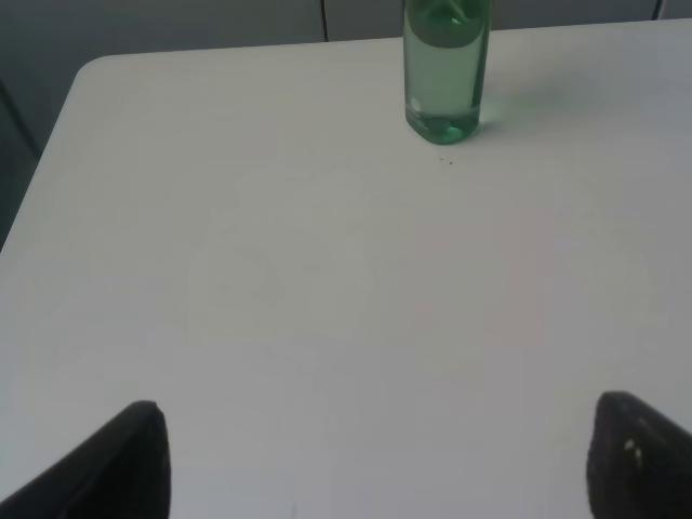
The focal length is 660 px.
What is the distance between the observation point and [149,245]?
49.3 cm

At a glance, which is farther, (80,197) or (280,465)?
(80,197)

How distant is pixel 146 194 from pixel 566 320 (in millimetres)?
330

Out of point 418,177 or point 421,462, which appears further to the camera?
point 418,177

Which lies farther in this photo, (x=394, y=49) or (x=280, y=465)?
(x=394, y=49)

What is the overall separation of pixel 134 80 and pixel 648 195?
0.46 m

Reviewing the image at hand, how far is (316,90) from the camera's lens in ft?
1.97

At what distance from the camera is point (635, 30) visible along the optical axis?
626 millimetres

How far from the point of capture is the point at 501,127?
553 millimetres

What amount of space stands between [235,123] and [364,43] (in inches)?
6.27

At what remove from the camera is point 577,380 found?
0.40 m

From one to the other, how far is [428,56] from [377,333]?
20.5cm

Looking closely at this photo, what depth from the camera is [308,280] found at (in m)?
0.46

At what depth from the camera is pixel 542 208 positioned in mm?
493

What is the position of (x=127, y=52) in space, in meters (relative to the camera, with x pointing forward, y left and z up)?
(0.816, 0.268, 0.250)

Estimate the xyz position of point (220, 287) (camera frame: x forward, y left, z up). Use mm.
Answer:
(464, 88, -22)

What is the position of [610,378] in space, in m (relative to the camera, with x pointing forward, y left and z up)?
(0.401, -0.161, -0.075)

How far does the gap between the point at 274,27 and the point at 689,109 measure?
471 millimetres

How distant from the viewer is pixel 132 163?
55.2 cm

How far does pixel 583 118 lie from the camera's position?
55.3 centimetres

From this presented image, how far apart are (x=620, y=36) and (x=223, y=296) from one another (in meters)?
0.45
